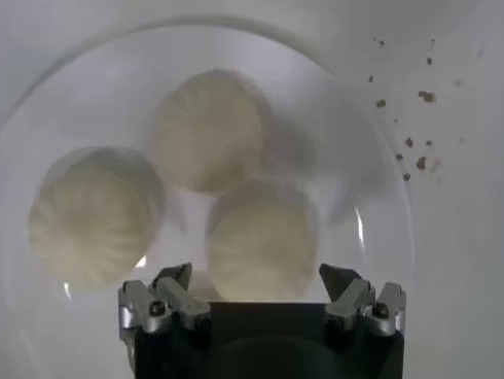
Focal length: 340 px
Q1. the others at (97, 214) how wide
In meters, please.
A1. 0.078

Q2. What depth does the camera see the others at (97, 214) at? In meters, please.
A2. 0.222

